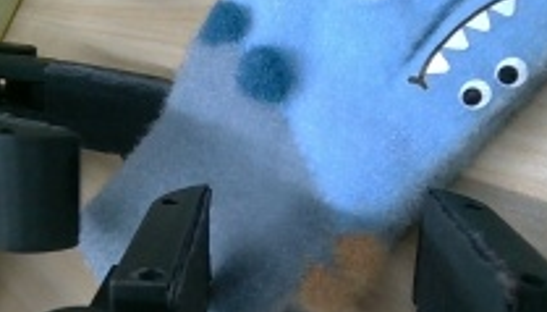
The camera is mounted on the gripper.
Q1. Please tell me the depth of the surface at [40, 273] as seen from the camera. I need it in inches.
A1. 7.7 inches

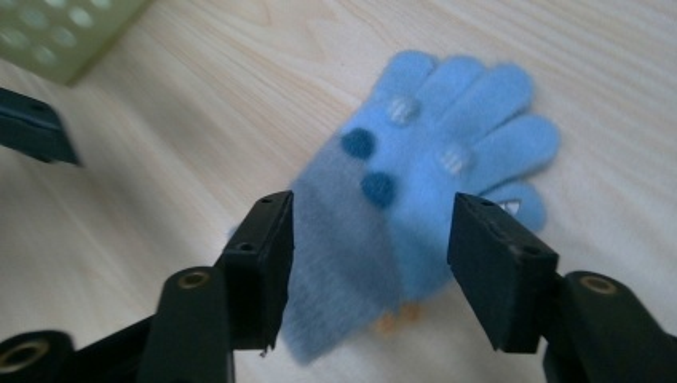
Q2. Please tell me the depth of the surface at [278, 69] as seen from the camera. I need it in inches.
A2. 7.2 inches

